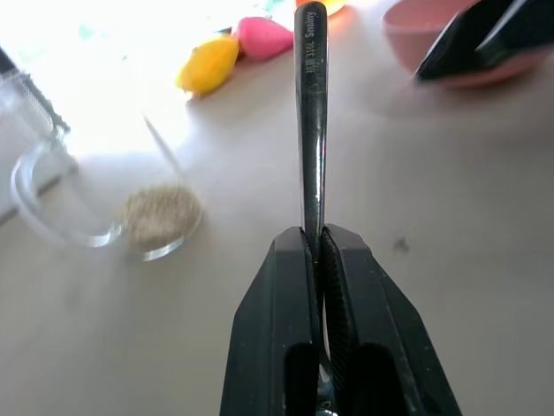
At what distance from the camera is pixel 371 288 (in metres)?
0.068

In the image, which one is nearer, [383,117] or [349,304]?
[349,304]

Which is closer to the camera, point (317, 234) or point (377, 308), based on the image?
point (377, 308)

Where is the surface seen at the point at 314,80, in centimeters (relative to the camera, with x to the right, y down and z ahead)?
(1.0, -3.3, 9.3)

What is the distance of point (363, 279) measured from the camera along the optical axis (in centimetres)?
7.0

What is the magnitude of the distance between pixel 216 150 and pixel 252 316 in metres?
0.287

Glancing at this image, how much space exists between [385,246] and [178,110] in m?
0.373

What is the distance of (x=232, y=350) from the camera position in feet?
0.197

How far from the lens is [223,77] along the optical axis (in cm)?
48.8

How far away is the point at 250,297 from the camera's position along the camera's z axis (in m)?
0.070

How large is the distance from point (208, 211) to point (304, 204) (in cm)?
17.2

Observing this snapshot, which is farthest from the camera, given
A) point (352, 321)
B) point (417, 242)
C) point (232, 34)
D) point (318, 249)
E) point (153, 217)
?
point (232, 34)

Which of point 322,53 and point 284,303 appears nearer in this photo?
point 284,303

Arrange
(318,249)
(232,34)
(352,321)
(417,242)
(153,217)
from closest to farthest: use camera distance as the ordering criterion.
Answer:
(352,321) < (318,249) < (417,242) < (153,217) < (232,34)

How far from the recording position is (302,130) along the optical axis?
9.5 cm

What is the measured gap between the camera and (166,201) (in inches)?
9.90

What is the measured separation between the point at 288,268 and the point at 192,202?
186 mm

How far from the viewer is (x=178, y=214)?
243 mm

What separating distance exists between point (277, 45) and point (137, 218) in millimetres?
355

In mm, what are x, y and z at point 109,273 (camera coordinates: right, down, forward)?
(-113, 45, 239)

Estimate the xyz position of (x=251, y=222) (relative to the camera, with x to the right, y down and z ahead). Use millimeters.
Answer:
(-17, 10, 233)

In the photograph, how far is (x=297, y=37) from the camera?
3.71 inches
